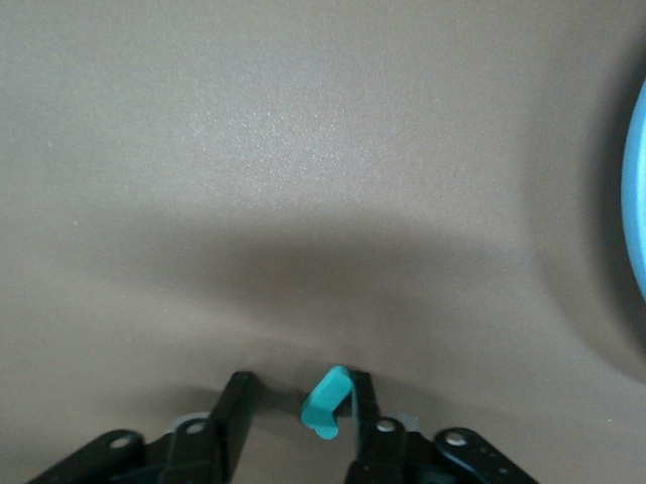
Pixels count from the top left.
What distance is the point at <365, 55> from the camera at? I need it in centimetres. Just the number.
14.7
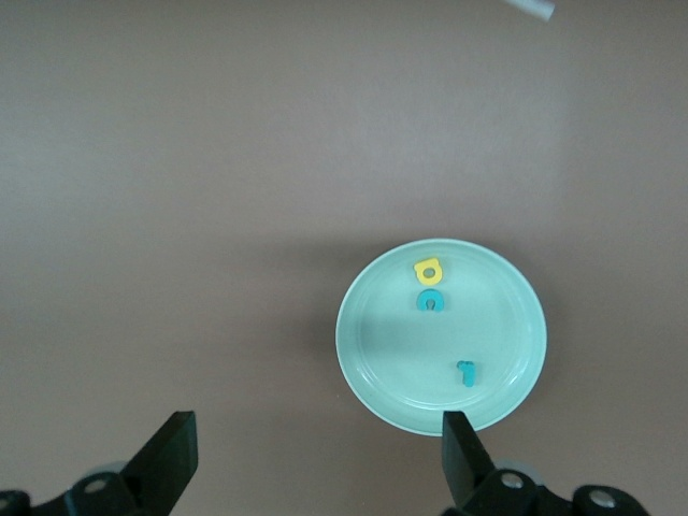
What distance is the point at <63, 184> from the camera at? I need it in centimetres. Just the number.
45.1
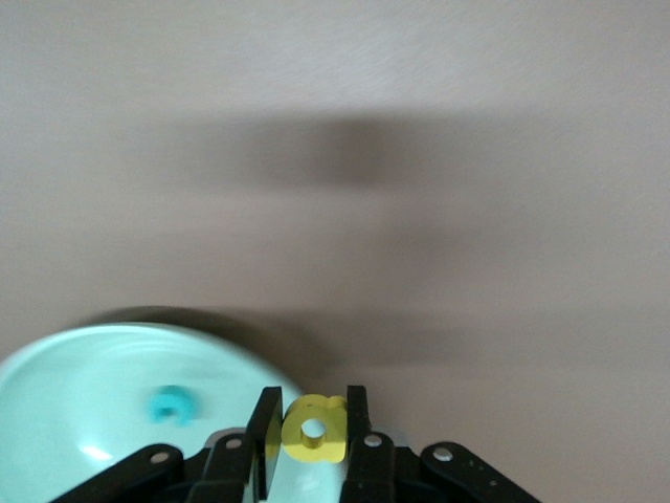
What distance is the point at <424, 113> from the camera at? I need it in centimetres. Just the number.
17.7
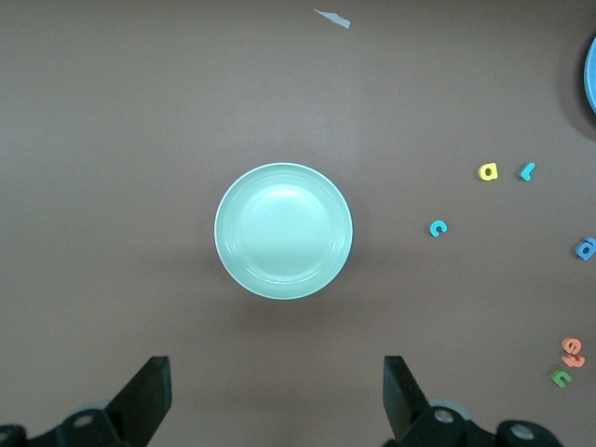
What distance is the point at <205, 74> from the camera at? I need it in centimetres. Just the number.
51.6
